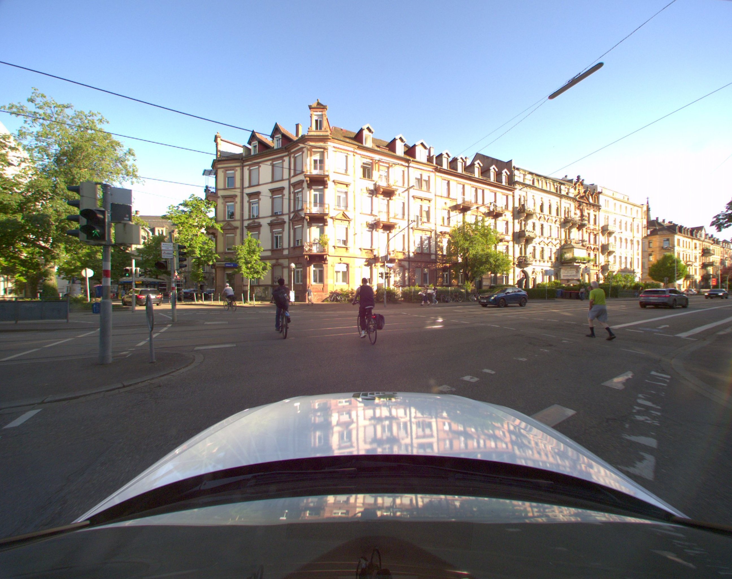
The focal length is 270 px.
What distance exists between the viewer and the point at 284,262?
28.7 m

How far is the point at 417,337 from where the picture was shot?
26.8 feet

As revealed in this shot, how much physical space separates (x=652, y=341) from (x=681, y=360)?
2483 mm

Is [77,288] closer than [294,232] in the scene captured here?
No

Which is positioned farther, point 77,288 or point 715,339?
point 77,288

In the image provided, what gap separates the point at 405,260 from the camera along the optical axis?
1215 inches

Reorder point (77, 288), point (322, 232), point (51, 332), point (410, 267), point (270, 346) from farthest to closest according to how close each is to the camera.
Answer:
point (77, 288) → point (410, 267) → point (322, 232) → point (51, 332) → point (270, 346)

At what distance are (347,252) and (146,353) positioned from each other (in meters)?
22.3

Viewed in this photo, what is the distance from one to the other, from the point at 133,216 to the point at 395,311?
14.4 meters

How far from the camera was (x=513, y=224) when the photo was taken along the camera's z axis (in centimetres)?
3983

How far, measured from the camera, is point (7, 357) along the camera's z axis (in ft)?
18.7

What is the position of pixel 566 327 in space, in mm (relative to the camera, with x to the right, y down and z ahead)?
(7417, 1487, 10426)

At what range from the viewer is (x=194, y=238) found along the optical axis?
94.3 ft

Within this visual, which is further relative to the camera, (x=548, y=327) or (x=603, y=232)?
(x=603, y=232)

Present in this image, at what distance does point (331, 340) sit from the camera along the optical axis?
297 inches

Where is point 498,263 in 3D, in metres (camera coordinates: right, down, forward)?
(12.92, -2.48, 27.87)

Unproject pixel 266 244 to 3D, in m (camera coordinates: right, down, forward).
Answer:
(-11.34, -4.66, 29.65)

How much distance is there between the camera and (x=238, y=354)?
5.82 metres

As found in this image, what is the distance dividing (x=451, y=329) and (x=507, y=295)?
582 inches

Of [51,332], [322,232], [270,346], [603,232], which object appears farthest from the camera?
[603,232]

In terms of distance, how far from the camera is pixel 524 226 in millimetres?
40766

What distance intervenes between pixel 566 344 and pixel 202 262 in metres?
30.5

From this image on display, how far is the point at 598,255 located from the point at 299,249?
5532cm
